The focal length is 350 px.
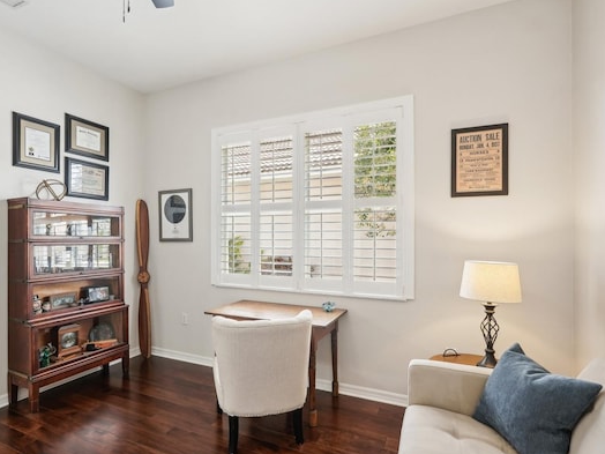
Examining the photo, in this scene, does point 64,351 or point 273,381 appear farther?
point 64,351

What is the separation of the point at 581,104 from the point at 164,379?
3876mm

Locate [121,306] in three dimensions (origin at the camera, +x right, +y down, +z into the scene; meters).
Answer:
(-1.77, 0.78, 3.26)

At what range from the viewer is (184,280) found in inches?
146

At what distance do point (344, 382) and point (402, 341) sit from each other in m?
0.63

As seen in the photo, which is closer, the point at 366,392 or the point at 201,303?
the point at 366,392

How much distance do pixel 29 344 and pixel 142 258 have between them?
1.42 meters

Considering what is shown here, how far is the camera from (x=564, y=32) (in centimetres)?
245

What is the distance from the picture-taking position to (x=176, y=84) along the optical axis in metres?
3.78

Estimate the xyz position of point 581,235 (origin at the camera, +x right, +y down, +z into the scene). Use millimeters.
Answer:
(1760, 54, 2282)

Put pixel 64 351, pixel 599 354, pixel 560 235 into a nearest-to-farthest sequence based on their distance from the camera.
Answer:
1. pixel 599 354
2. pixel 560 235
3. pixel 64 351

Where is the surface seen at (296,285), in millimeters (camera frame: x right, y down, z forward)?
(-65, 547, 3181)

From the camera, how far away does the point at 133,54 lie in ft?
10.4

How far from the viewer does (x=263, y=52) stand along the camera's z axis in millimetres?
3178

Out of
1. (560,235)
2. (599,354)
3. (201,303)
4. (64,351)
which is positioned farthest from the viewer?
(201,303)

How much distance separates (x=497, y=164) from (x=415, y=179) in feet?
1.84

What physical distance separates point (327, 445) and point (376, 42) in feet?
10.1

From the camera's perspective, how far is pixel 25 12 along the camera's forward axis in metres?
2.55

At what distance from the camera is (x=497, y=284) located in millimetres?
2113

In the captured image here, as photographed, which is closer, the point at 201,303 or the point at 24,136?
the point at 24,136

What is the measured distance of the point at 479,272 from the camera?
2165 millimetres

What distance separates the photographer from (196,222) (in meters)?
3.66

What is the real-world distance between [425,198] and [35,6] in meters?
3.27
